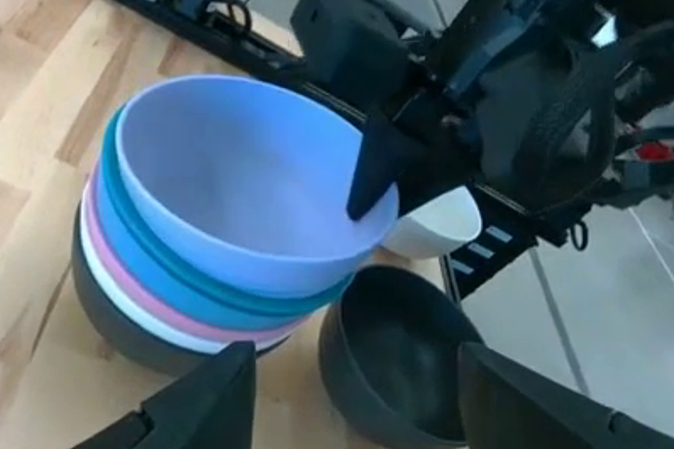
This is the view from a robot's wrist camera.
Question: Hit the pink bowl at column 161, row 312 from its right side, as seen in the image: would it move toward the picture's middle?
Answer: no

Question: The pink bowl at column 161, row 312 would fall on which page of a book spread, right or left, if the image is printed mirrored?
Answer: right

